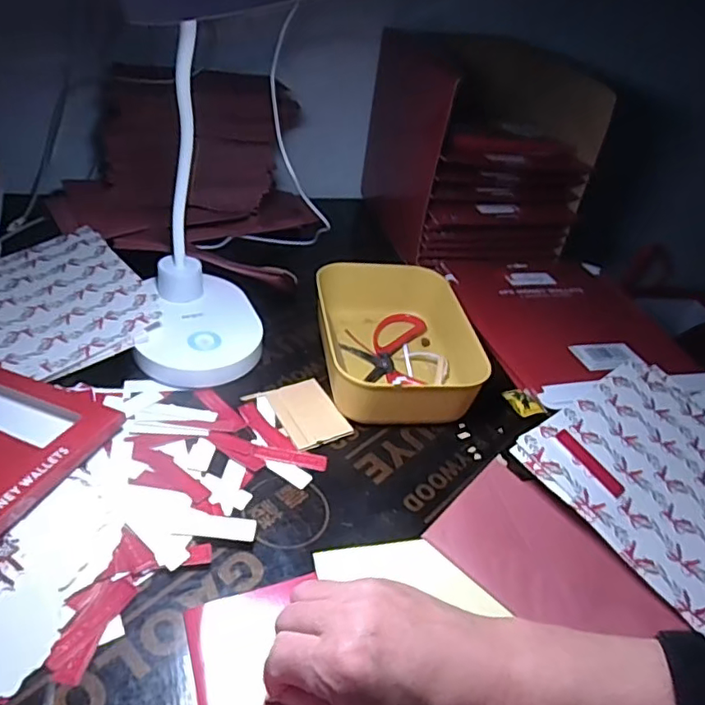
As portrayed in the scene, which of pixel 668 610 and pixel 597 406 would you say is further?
pixel 597 406

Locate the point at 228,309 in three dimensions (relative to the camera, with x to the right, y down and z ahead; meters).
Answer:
(-0.120, -0.042, 0.568)

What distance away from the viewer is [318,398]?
0.521m

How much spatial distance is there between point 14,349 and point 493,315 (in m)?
0.460

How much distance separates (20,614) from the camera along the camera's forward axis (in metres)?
0.337

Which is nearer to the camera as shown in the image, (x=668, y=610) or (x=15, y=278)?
(x=668, y=610)

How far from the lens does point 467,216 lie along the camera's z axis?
692 millimetres

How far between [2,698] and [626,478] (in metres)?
0.422

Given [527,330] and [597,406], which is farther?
[527,330]

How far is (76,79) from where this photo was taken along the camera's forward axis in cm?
70.7

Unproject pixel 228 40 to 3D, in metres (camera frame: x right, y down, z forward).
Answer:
(-0.158, -0.398, 0.746)

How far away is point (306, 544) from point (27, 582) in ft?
0.568

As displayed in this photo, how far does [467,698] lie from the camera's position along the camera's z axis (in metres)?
0.272

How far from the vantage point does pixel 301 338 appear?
58.9 cm

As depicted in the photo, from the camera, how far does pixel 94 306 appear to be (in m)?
0.539

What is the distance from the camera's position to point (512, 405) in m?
0.549

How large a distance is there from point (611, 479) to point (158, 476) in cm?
33.6

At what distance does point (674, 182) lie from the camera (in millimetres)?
1118

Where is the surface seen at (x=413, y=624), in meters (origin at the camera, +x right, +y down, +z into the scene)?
(0.031, 0.136, 0.292)

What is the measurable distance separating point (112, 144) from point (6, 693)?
550 millimetres

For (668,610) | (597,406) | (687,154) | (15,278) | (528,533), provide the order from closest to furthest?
(668,610), (528,533), (597,406), (15,278), (687,154)

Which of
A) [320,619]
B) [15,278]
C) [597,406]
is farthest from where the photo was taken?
[15,278]

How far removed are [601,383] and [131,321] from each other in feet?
1.364
